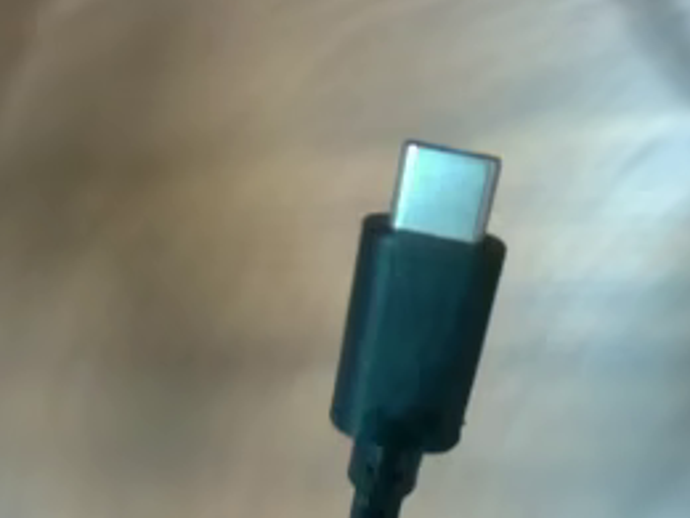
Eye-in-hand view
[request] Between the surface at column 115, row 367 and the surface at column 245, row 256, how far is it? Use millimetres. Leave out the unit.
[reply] 94
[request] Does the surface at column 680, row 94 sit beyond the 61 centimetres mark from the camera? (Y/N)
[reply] N
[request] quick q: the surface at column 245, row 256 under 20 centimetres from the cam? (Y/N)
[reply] N
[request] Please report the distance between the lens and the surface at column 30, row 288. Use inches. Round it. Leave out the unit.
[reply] 17
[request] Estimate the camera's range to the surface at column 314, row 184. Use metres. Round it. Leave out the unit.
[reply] 0.35
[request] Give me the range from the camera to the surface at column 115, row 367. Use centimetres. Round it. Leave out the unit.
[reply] 41
